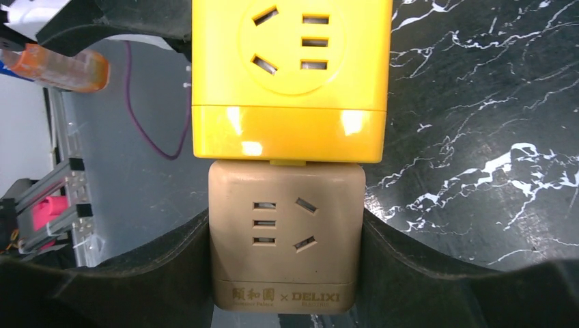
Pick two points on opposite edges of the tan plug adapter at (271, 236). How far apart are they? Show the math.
Physical size ≈ 5.2 cm
Edges: (210, 235), (360, 239)
Size in pixels = √((360 - 210)² + (239 - 235)²) = 150 px
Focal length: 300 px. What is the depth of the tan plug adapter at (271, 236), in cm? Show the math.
Depth = focal length · physical size / size in pixels = 300 · 5.2 / 150 = 10.4 cm
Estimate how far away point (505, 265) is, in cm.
29.8
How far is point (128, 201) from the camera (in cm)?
58.2
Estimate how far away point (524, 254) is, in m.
0.292
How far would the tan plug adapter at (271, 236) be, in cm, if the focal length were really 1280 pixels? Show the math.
Depth = focal length · physical size / size in pixels = 1280 · 5.2 / 150 = 44.4 cm
